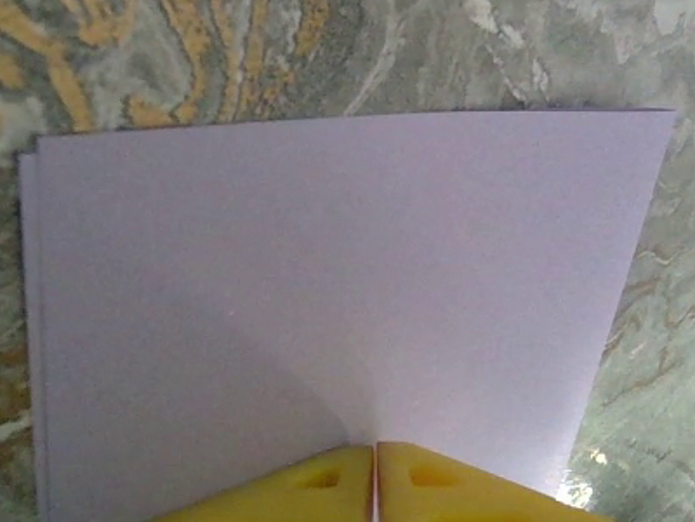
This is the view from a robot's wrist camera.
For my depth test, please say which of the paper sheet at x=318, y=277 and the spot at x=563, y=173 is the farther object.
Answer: The spot at x=563, y=173
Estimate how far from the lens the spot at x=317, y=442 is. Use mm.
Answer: 85 mm
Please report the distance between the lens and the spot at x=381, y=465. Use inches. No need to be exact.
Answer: 3 in
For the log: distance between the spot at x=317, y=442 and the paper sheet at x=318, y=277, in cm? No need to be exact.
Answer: 2 cm
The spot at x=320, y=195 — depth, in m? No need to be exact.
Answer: 0.07 m
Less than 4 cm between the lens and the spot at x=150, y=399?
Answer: No
